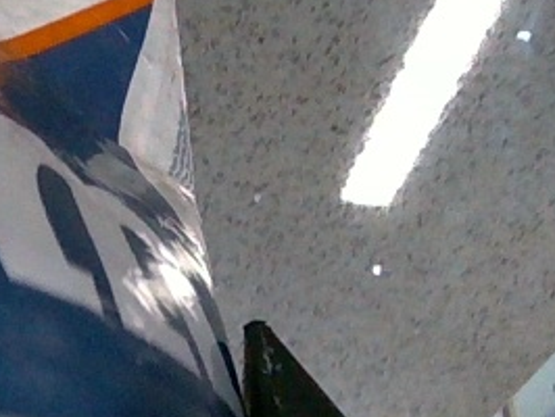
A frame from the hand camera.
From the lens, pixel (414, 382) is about 16.4 inches away.
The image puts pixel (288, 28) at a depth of 10.5 inches.
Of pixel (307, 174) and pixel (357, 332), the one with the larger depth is pixel (357, 332).
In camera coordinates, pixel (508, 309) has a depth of 15.0 inches.
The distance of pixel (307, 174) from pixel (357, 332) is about 4.0 inches.
